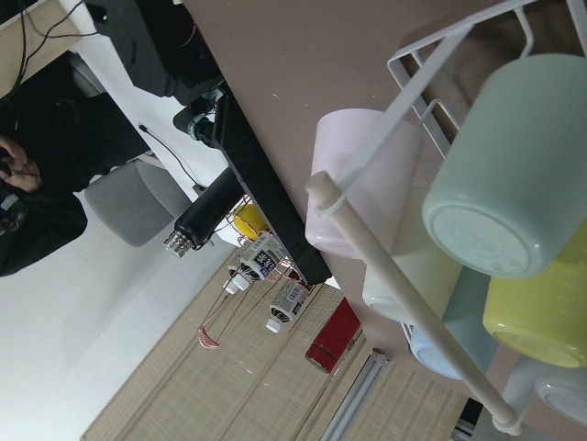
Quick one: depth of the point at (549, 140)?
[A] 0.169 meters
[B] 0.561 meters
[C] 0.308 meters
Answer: [A] 0.169 meters
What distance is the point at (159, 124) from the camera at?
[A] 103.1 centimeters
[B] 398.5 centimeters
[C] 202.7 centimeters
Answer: [A] 103.1 centimeters
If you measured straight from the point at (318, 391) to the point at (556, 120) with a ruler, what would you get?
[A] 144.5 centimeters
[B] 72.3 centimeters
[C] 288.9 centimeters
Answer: [A] 144.5 centimeters
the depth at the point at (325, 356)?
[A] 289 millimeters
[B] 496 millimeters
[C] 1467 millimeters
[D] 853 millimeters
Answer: [D] 853 millimeters
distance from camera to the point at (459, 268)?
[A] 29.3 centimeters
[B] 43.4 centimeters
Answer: [A] 29.3 centimeters
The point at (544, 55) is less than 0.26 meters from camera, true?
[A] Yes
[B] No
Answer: [A] Yes
